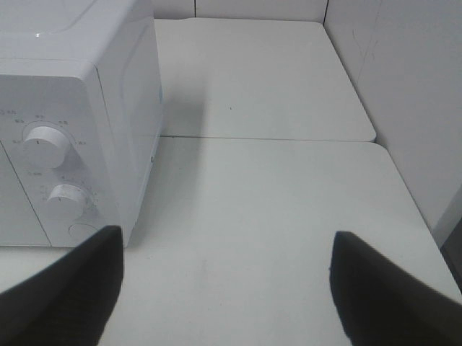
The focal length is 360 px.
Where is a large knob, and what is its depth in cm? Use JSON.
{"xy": [47, 145], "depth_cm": 31.4}
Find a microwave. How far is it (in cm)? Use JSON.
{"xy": [81, 89], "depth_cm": 29.6}
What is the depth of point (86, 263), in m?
0.089
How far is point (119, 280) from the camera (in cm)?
11.5
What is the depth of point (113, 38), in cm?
35.1
